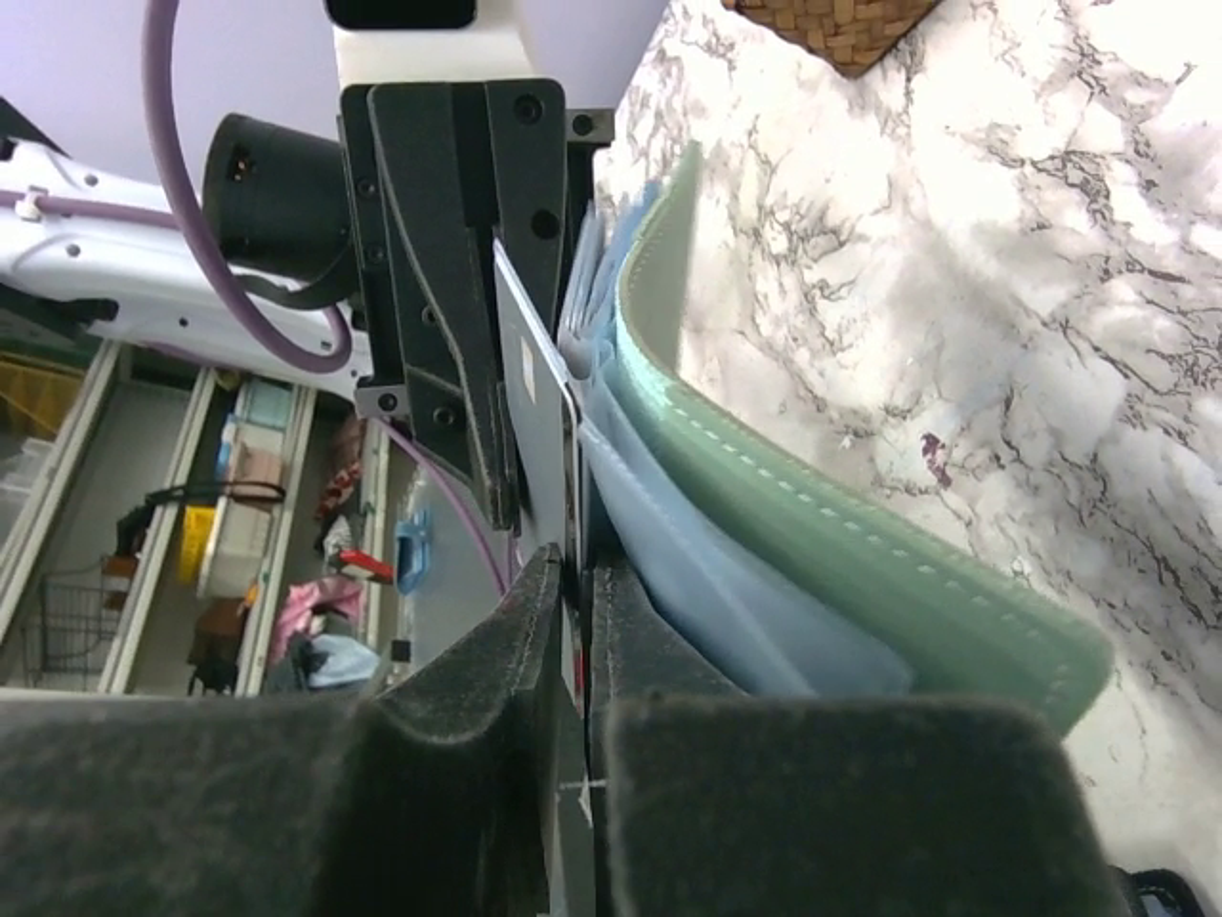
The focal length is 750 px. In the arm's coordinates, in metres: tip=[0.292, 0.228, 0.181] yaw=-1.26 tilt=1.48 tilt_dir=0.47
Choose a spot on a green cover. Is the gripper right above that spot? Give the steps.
Green cover: at (974, 629)
Spot straight below the gripper: (1086, 660)
Error right in the picture ≈ 0.068 m (measured parallel to the ground, though from here the point appears left of the landing spot)
Error up in the picture ≈ -0.030 m (measured parallel to the ground, though from here the point appears above the landing spot)
Picture right, in the arm's axes = (cos(yaw), sin(yaw)) = (cos(-1.26), sin(-1.26)) = (0.306, -0.952)
Picture up, in the arm's axes = (-sin(yaw), cos(yaw)) = (0.952, 0.306)
Move = error right · picture right + error up · picture up = 0.068 · (0.306, -0.952) + (-0.030) · (0.952, 0.306) = (-0.008, -0.074) m
Target = tip + move = (0.292, 0.228) + (-0.008, -0.074) = (0.284, 0.154) m
Distance to move = √((-0.008)² + (-0.074)²) = 0.074 m
Lined up (within 0.02 m)? 0.074 ≥ 0.02, so no
